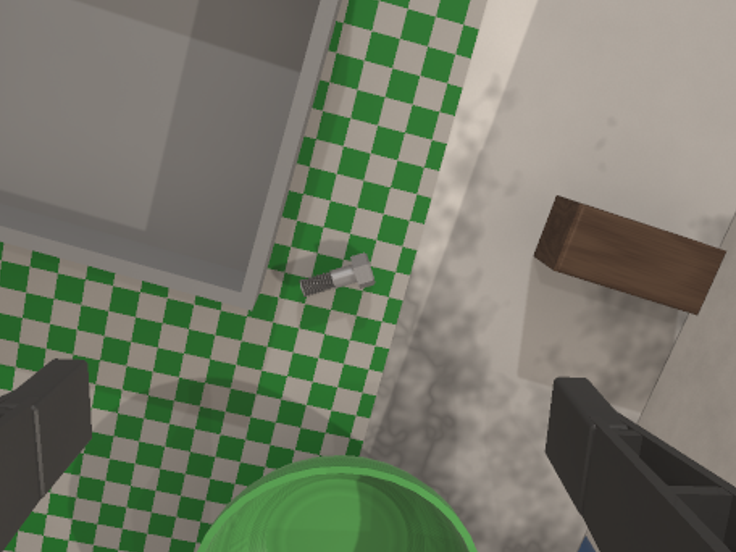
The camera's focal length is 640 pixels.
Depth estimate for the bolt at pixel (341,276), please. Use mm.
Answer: 262
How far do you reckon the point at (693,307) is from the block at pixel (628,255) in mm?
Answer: 35
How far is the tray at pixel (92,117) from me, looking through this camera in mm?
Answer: 249
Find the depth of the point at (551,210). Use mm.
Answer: 270
